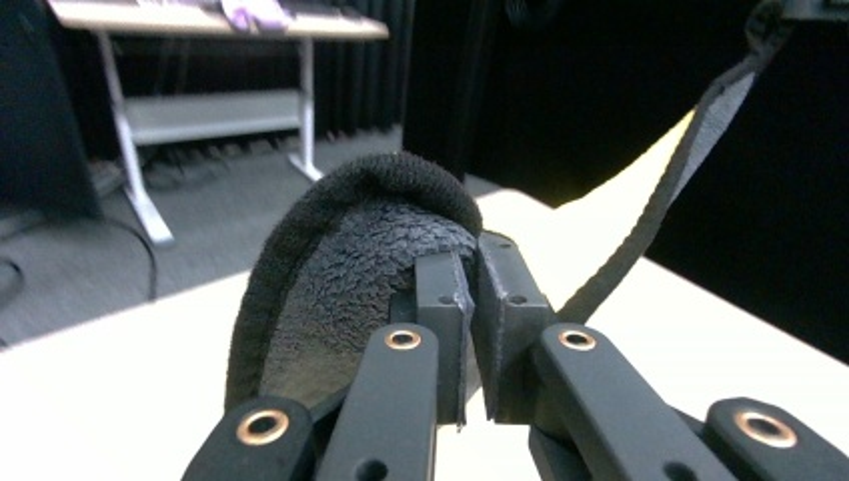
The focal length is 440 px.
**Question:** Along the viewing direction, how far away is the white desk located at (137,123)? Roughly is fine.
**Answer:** ~155cm

